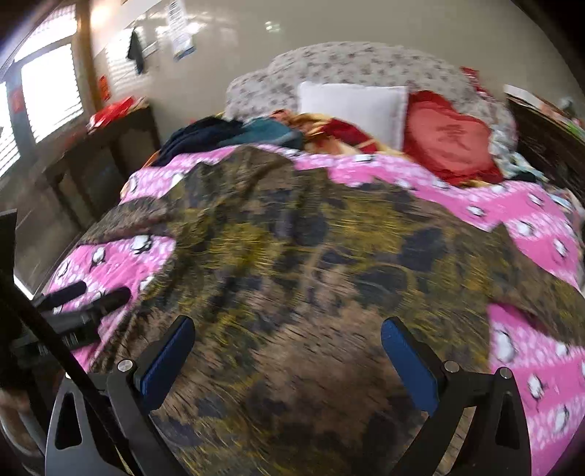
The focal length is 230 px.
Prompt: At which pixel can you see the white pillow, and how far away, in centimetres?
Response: 351,106, 63.6 centimeters

